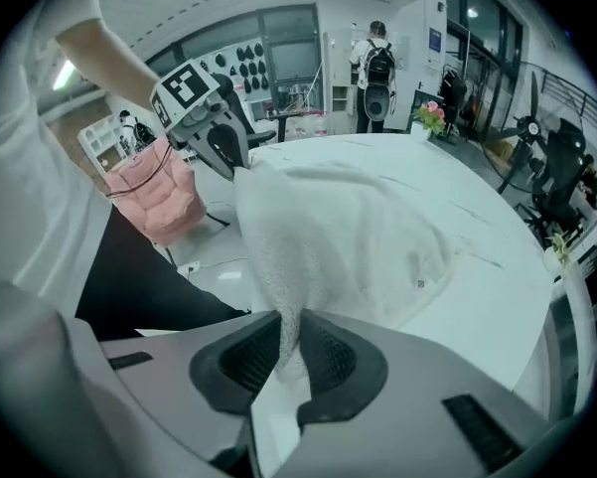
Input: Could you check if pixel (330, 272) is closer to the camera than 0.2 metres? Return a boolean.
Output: True
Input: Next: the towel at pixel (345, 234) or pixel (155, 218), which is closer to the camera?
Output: The towel at pixel (345, 234)
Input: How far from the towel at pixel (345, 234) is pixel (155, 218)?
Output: ~1.267 metres
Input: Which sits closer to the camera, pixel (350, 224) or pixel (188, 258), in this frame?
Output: Pixel (350, 224)
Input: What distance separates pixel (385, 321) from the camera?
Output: ~0.126 metres
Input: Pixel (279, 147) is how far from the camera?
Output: ~0.405 metres
